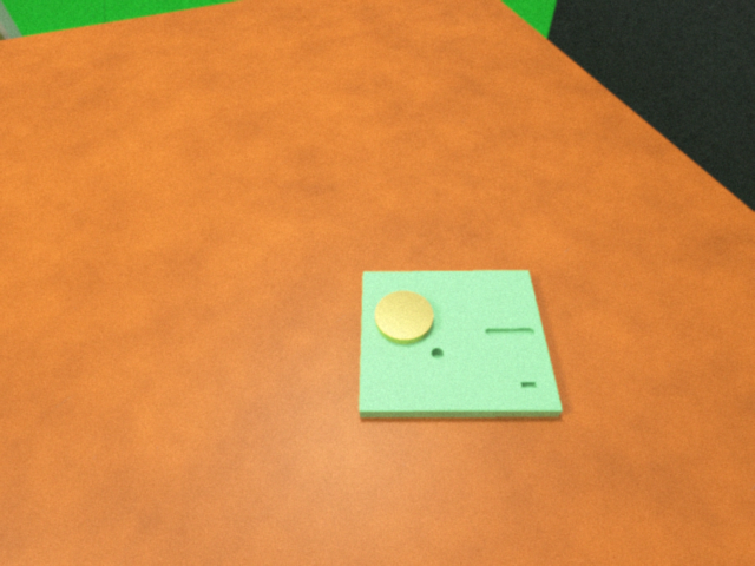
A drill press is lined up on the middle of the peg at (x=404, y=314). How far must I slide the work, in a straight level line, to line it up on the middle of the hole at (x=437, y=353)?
35 millimeters
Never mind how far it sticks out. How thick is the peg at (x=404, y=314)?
40 millimeters
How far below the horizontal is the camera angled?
53°
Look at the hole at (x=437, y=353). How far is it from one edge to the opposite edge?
9 millimeters
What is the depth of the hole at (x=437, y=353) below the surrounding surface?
7 millimeters
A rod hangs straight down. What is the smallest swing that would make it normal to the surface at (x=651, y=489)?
0°
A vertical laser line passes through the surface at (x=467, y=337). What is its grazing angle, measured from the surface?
90°
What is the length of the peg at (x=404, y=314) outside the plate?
7 millimeters
